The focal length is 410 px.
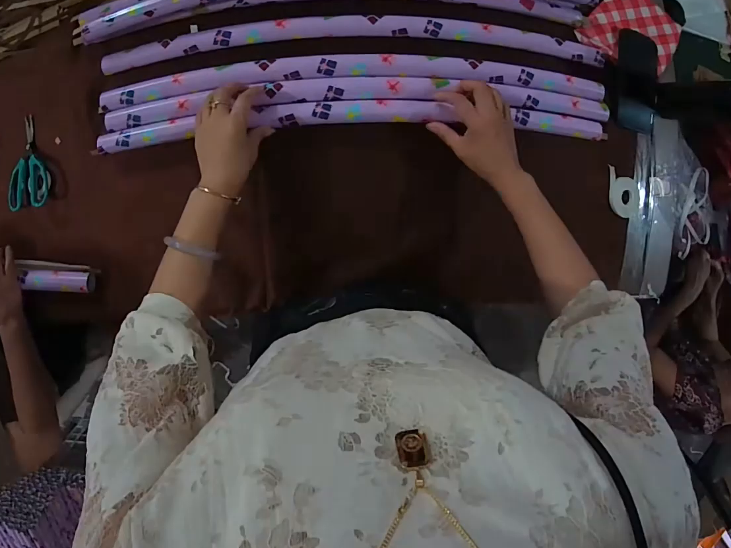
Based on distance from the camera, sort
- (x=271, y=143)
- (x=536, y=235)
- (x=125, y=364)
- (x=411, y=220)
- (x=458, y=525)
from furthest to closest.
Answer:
1. (x=411, y=220)
2. (x=271, y=143)
3. (x=536, y=235)
4. (x=125, y=364)
5. (x=458, y=525)

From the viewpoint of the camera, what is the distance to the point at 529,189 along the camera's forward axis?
0.430 m

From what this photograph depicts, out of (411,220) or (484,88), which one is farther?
(411,220)

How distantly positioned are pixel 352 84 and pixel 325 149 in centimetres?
9.0

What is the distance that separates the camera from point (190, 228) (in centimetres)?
39.0

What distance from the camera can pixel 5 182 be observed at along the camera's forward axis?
0.443 m

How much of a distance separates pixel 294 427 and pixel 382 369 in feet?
0.249

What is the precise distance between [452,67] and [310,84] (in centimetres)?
18.1

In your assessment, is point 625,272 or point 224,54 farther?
point 625,272

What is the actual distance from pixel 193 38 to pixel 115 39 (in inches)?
5.07

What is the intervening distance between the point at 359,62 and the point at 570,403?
0.436 m

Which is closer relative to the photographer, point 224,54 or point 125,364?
point 125,364

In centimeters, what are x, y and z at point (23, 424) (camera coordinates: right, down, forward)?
(-57.2, 23.8, 46.2)

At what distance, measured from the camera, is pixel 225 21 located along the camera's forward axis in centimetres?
43.9

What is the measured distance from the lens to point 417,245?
0.543 meters

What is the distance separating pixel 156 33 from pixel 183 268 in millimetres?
347

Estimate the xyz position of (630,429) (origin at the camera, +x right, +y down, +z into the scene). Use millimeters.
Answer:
(182, 96, 214)

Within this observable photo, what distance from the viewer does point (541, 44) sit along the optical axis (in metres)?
0.462

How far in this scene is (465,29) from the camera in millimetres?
448

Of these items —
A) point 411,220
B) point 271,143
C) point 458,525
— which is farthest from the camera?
point 411,220

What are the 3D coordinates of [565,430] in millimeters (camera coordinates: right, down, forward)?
(117, 85, 198)

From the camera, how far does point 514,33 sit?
457 millimetres

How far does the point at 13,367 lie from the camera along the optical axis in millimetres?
472
